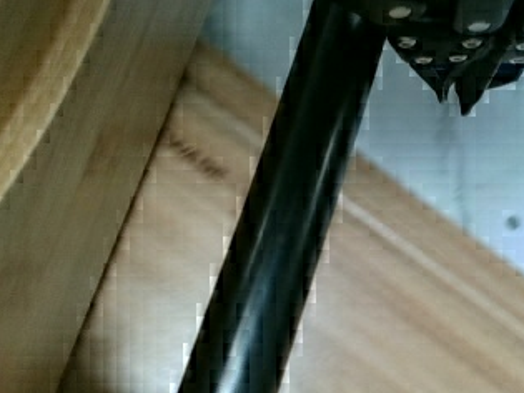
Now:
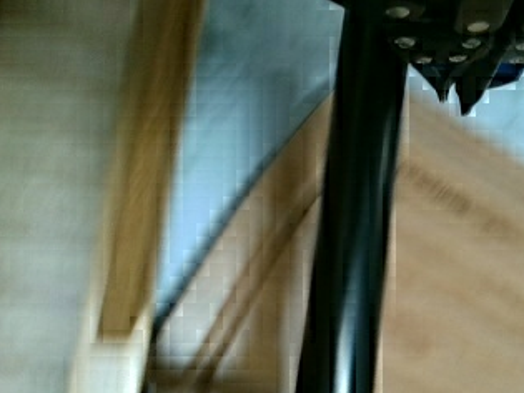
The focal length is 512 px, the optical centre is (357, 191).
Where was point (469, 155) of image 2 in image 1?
[230, 116]
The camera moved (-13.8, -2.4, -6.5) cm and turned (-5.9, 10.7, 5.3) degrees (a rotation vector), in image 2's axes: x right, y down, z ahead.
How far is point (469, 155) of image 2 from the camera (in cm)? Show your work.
Same point in image 1: (230, 116)
Lens distortion: small
Without the rotation = (230, 116) rotated by (5.9, -10.7, -5.3) degrees = (109, 72)
Disparity in x = 109 - 469 = -360 px
Pixels from centre = 109 - 357 = -248 px
Depth = (focal length × move right - pixels from centre × move ahead) / disparity = (512 × (-13.8) - (-248) × (-6.5)) / (-360) = (-7065.6 - 1612) / (-360) = -8677.6 / (-360) = 24.1 cm
